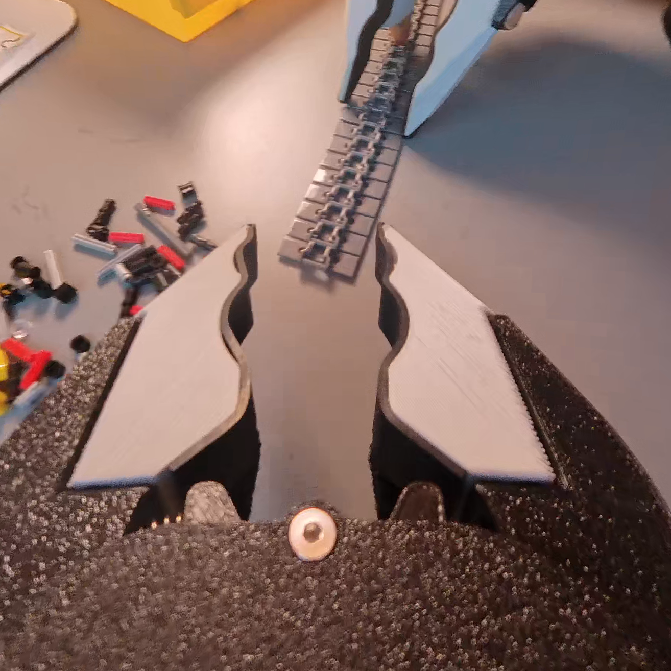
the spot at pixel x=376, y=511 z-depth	16.0 centimeters
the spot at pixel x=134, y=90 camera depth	23.4 centimeters
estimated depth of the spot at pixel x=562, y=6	26.7 centimeters
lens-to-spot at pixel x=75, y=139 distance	22.0 centimeters
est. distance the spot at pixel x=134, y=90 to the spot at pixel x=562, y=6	30.4 centimeters
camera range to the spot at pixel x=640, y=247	20.0 centimeters
